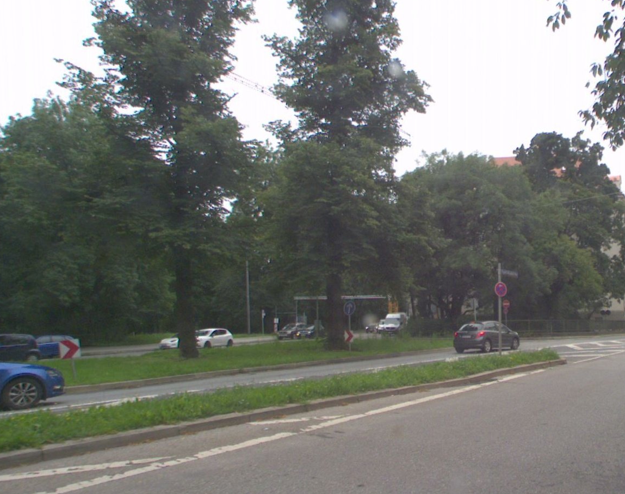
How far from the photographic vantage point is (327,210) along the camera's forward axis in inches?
891

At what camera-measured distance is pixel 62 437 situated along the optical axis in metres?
6.99

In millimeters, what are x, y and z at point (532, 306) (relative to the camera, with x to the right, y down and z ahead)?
(20332, 5226, 45585)

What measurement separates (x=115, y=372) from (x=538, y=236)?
35.7 m

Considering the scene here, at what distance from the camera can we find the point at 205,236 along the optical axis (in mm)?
22387

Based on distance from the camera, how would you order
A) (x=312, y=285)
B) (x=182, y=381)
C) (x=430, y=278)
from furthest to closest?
(x=430, y=278)
(x=312, y=285)
(x=182, y=381)

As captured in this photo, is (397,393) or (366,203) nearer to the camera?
(397,393)

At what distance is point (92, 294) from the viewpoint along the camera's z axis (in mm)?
48974

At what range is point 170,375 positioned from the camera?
57.6 feet

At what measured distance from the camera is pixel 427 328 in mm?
42111

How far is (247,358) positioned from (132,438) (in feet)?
52.1

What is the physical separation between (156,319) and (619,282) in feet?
202

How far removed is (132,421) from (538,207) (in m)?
43.9

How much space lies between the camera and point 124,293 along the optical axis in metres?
46.7

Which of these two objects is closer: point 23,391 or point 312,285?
point 23,391

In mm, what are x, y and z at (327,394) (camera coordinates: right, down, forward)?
(307, 2598, 9536)

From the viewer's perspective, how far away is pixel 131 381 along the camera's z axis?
16.8 metres

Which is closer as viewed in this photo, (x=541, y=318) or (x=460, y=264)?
(x=460, y=264)

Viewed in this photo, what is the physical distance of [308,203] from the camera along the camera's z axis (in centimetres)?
2668

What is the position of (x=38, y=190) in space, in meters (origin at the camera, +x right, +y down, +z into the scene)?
(-9.65, -1.88, 23.58)

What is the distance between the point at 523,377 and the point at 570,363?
4887 mm

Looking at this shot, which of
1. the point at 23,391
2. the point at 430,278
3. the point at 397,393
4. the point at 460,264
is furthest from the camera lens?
the point at 430,278

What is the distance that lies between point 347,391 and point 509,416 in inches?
130
